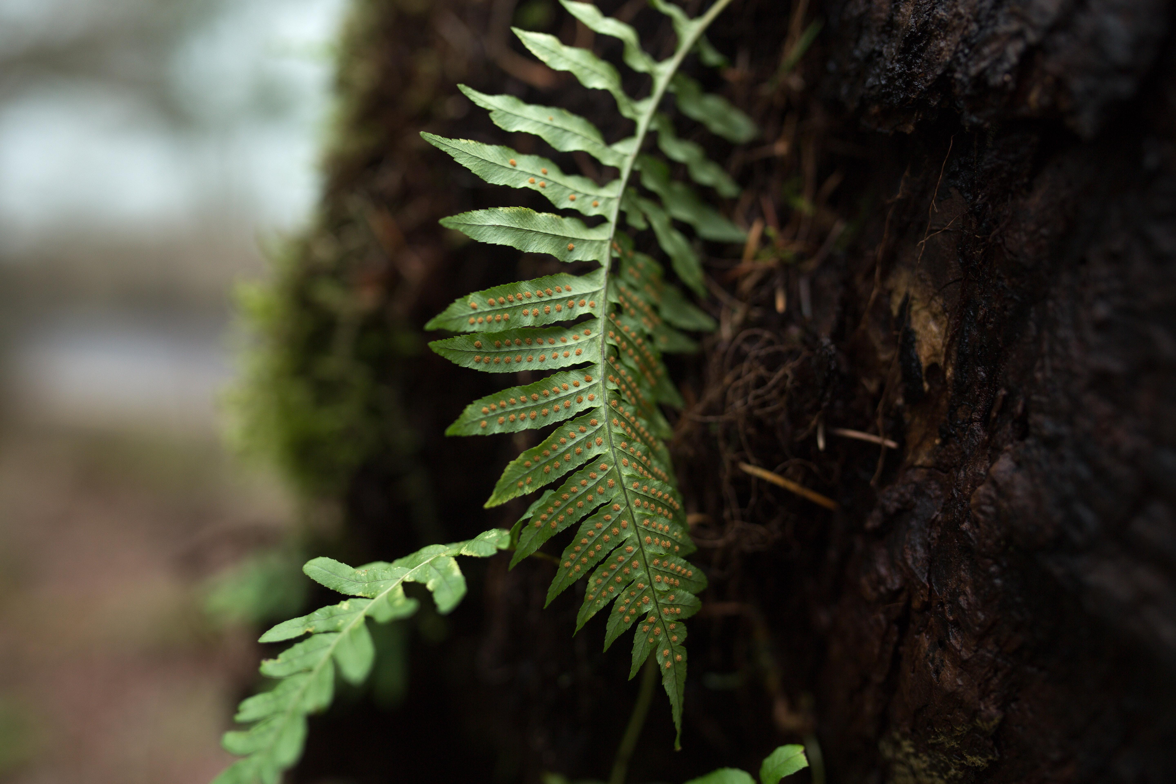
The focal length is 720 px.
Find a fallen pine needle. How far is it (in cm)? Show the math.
Pixel: (789, 486)
Endpoints: (740, 463), (836, 507)
Apparent size = sqrt((836 - 740)^2 + (507 - 463)^2) = 106 px
Real size ≈ 2.0 cm
Depth = focal length * real size / apparent size = 720 * 2.0 / 106 = 13.6 cm
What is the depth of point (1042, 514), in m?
0.096
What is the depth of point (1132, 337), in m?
0.087
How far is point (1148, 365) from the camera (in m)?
0.085
